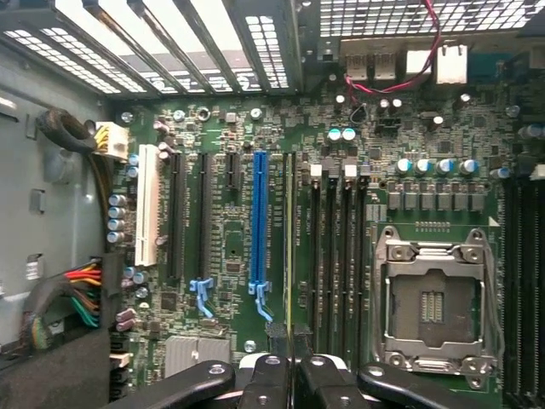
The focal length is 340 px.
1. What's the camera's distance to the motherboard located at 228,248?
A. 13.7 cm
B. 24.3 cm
B. 24.3 cm
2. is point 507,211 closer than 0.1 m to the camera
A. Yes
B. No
B. No
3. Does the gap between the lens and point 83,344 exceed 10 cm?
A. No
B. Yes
B. Yes
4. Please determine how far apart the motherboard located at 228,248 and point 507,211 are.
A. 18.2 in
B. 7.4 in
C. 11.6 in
B. 7.4 in
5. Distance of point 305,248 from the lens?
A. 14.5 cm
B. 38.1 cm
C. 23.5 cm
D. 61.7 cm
C. 23.5 cm
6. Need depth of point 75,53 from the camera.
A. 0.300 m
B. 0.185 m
B. 0.185 m
